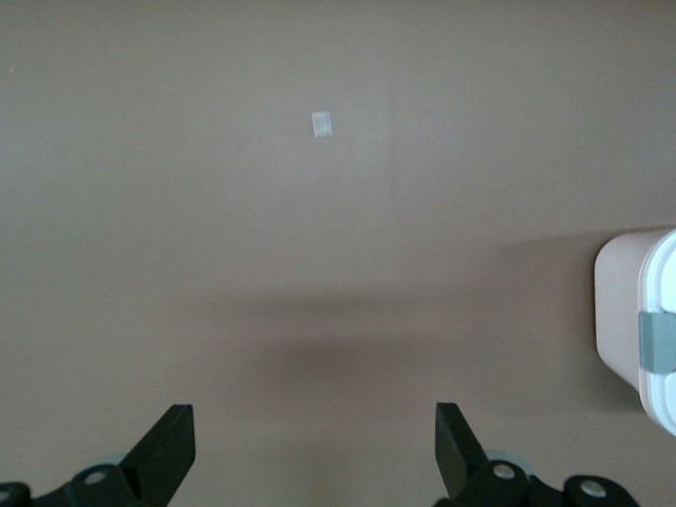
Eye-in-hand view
The distance between the lens and the spot at [189, 167] is 547mm.
In the comparison between the spot at [621, 277] and the spot at [559, 454], the closer to the camera is the spot at [621, 277].
The depth of the spot at [199, 27] is 520mm.
